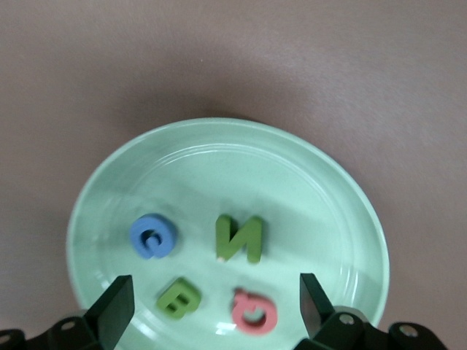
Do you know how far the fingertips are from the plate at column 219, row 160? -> Approximately 0.07 m
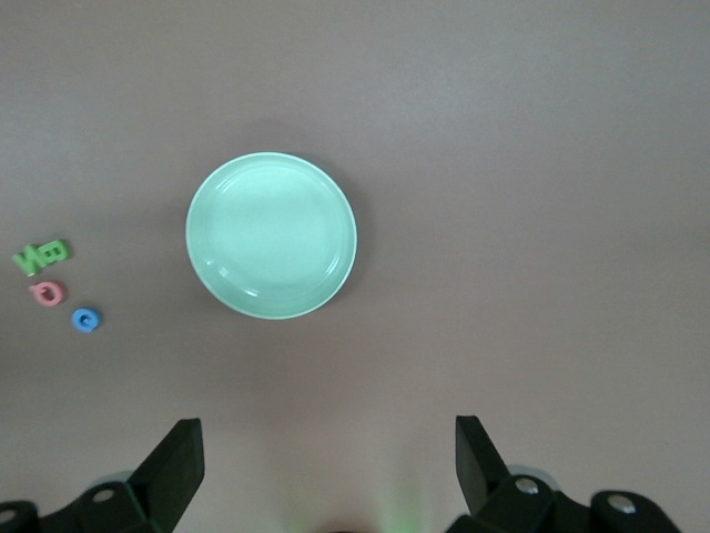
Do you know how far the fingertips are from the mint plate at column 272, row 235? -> Approximately 0.38 m
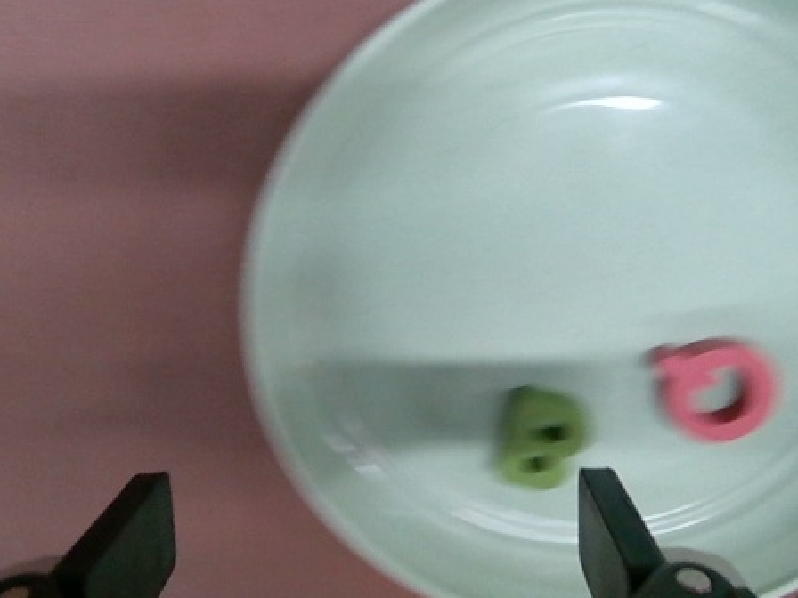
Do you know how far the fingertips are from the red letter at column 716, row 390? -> Approximately 0.11 m
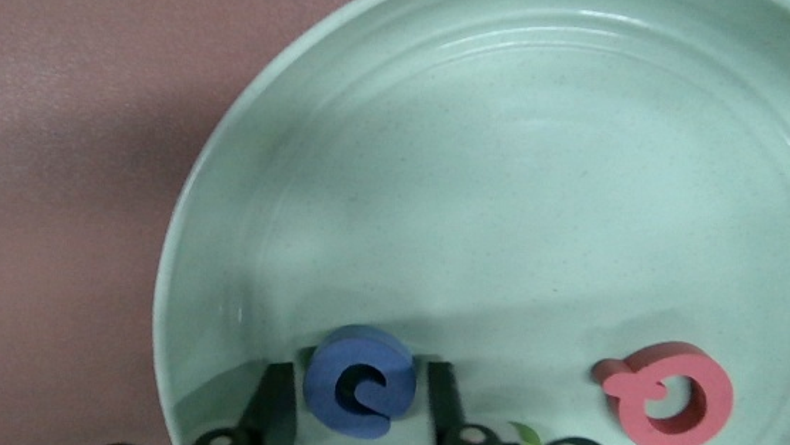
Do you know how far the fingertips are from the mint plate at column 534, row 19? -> Approximately 0.12 m
